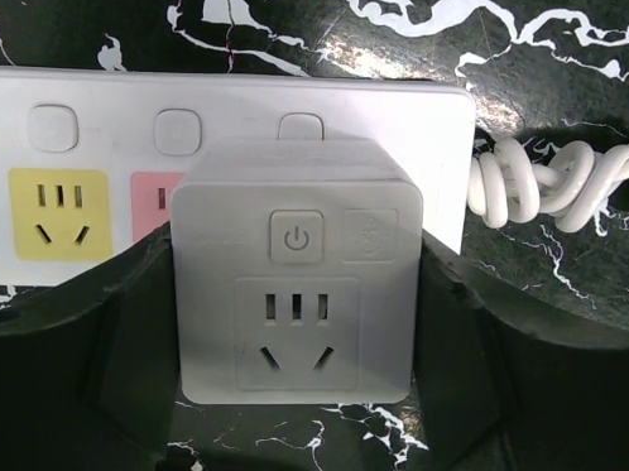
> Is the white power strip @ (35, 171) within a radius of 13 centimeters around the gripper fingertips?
yes
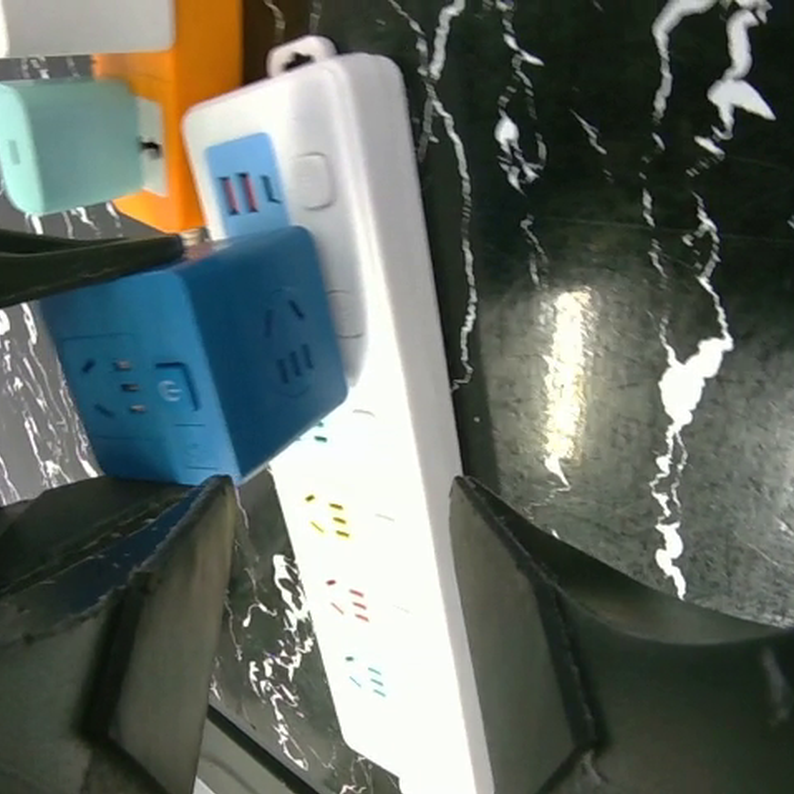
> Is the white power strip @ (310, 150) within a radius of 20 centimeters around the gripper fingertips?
yes
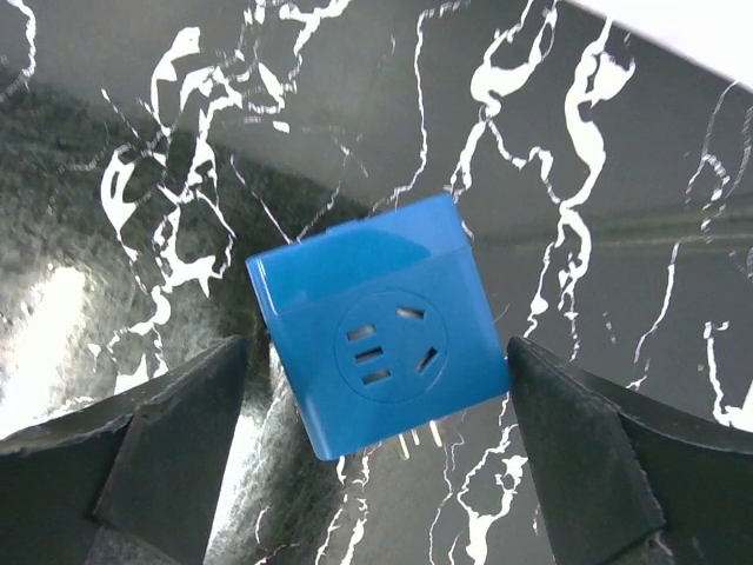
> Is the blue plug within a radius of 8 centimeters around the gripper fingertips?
yes
